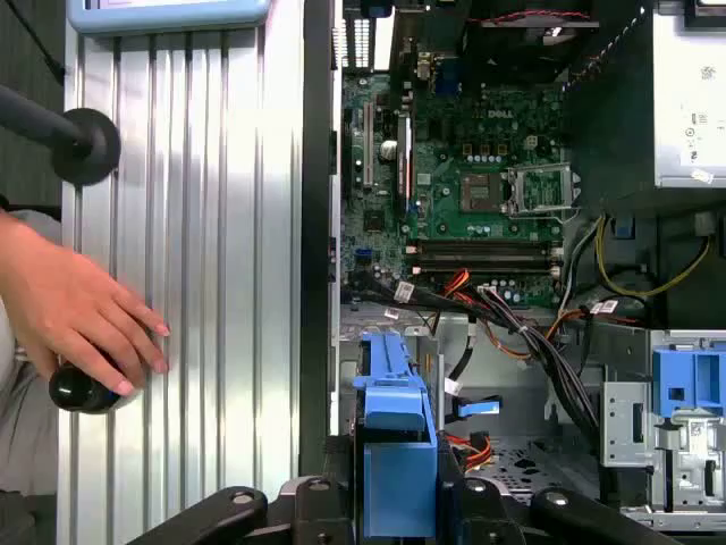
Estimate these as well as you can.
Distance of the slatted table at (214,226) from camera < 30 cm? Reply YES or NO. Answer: NO
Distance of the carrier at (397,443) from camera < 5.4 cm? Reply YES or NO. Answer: NO
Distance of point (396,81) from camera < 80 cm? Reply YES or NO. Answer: YES
